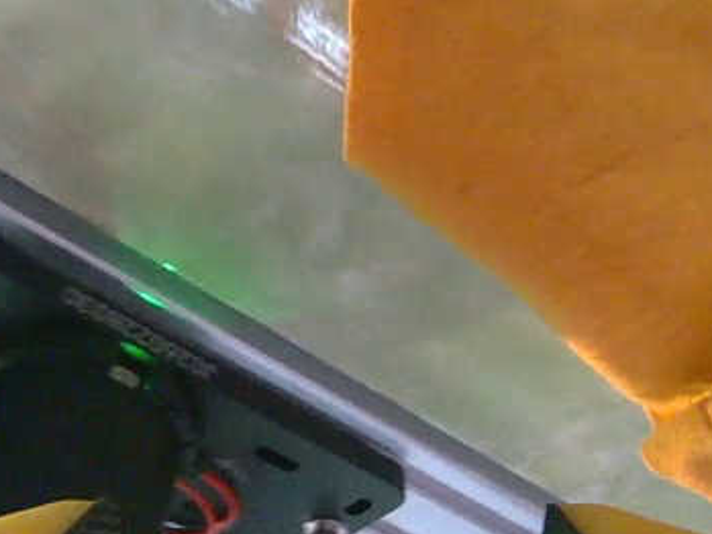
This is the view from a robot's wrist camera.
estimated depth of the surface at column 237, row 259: 8.0 in
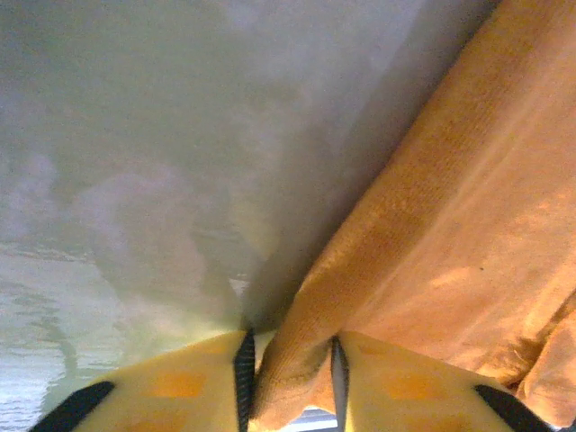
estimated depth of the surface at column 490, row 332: 4.8 in
